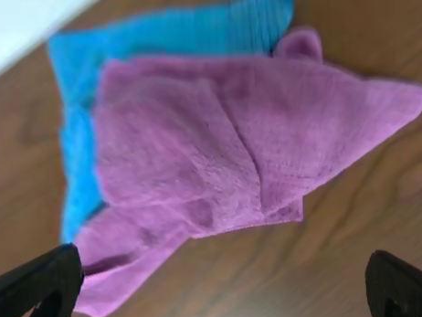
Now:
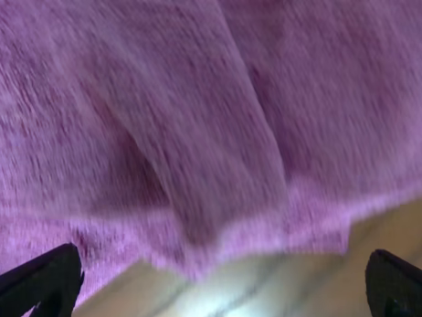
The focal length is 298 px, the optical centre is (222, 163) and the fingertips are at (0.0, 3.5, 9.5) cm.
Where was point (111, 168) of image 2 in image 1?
[175, 175]
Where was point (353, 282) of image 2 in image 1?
[314, 241]
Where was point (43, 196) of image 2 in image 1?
[142, 192]
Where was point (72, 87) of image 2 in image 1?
[156, 139]
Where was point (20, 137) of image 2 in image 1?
[132, 164]
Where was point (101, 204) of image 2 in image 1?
[171, 193]
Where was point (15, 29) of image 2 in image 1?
[130, 118]
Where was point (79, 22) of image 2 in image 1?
[159, 112]
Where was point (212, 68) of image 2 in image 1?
[217, 126]
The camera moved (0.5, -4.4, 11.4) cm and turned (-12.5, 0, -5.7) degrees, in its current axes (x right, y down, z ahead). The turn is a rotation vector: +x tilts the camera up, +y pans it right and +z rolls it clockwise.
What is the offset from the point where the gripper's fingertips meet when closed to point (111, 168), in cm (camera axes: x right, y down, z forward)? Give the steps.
Same point in image 1: (175, 175)
Lens distortion: small
Without the rotation = (175, 175) rotated by (12.5, 0, 5.7) degrees = (177, 105)
Disparity in x = 177 - 111 = 66 px
Pixels from centre = 177 - 222 = -45 px
Depth = (focal length * move right - pixels from centre * move ahead) / disparity = (298 * 0.5 - (-45) * 11.4) / 66 = (149 - (-513)) / 66 = 662 / 66 = 10.0 cm
Right of the camera = (x - centre x) * depth / focal length = (111 - 222) * 10.0 / 298 = -3.7 cm
Down from the camera = (y - centre y) * depth / focal length = (168 - 163) * 10.0 / 298 = 0.2 cm
Offset = (right, down, depth) - fingertips = (-3.7, 0.2, 10.0) - (0.0, 3.5, 9.5) = (-3.7, -3.3, 0.5) cm
Between the fingers? no
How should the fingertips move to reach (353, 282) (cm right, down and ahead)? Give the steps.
Same point in image 1: (314, 241)
Lens distortion: small
Without the rotation = (314, 241) rotated by (12.5, 0, 5.7) degrees = (306, 183)
Disparity in y = 183 - 282 = -99 px
Pixels from centre = 183 - 163 = 20 px
Depth = (focal length * move down - pixels from centre * move ahead) / disparity = (298 * (-4.4) - 20 * 11.4) / (-99) = (-1311.2 - 228) / (-99) = -1539.2 / (-99) = 15.5 cm
Right of the camera = (x - centre x) * depth / focal length = (353 - 222) * 15.5 / 298 = 6.8 cm
Down from the camera = (y - centre y) * depth / focal length = (282 - 163) * 15.5 / 298 = 6.2 cm
Offset = (right, down, depth) - fingertips = (6.8, 6.2, 15.5) - (0.0, 3.5, 9.5) = (6.8, 2.7, 6.0) cm
Between the fingers? no
